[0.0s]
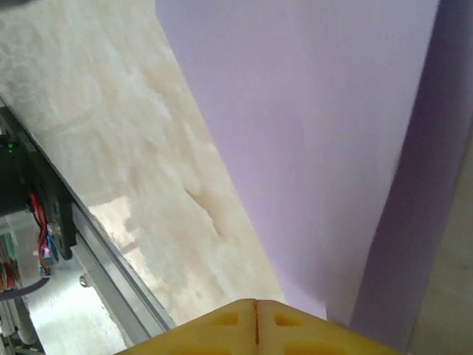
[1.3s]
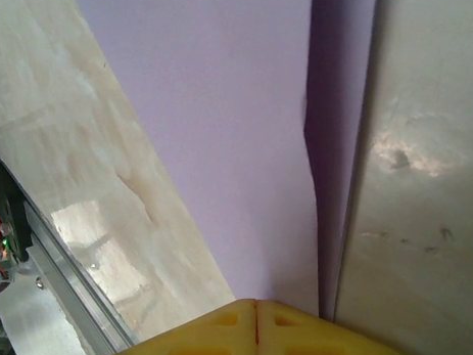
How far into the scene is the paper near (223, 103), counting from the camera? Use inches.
3.3
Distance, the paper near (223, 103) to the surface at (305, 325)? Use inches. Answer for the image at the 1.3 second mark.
1.9
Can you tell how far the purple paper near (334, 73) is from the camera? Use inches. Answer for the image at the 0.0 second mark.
3.4
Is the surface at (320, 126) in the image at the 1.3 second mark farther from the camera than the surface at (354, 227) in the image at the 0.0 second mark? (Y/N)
N
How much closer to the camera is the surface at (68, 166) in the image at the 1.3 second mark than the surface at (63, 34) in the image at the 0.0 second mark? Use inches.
1.5
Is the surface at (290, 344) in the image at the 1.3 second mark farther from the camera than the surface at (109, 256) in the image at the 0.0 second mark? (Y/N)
N
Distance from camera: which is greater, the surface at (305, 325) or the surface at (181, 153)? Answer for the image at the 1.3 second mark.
surface at (181, 153)
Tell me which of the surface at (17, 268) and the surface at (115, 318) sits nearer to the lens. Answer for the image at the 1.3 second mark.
surface at (115, 318)
